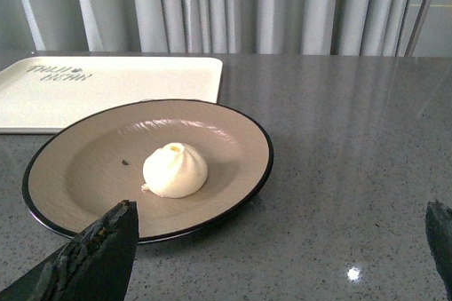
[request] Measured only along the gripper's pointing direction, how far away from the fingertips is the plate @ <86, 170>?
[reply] about 20.0 cm
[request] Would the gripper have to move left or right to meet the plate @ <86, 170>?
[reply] left
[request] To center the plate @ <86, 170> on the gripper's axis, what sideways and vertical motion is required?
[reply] left 16.2 cm; down 13.2 cm
